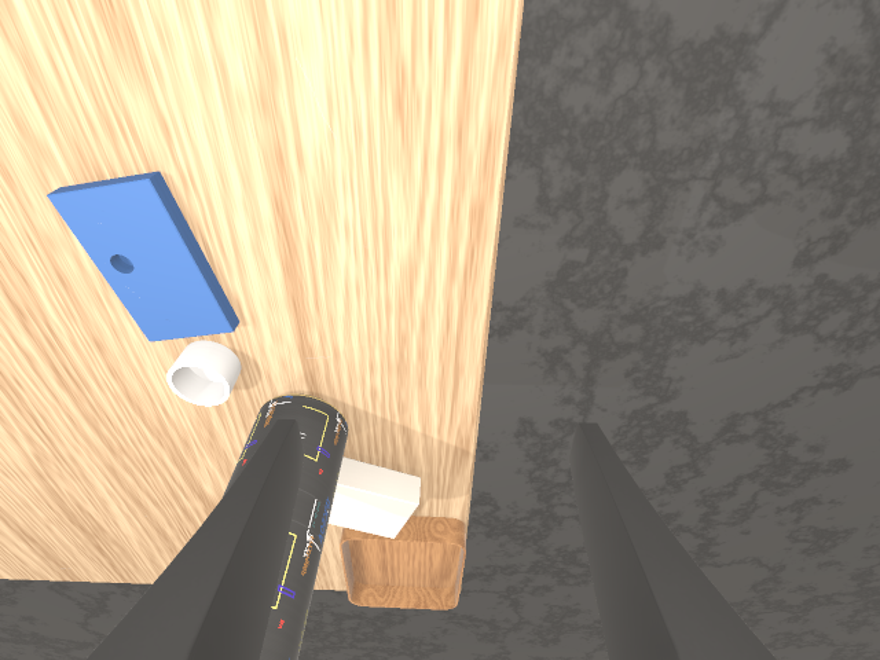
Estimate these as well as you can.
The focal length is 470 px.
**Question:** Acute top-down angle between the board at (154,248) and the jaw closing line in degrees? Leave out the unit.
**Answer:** 80

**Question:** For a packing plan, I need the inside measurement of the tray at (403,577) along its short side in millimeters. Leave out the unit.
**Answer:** 88

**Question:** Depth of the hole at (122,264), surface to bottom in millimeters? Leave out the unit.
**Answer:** 7

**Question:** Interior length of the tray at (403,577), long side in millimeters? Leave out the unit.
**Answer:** 111

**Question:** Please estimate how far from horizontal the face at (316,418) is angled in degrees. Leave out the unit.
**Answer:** 90

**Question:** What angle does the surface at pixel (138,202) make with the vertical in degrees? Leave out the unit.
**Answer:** 90

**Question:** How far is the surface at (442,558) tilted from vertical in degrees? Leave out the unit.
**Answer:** 90

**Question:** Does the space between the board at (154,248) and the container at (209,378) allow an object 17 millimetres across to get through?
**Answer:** Nope.

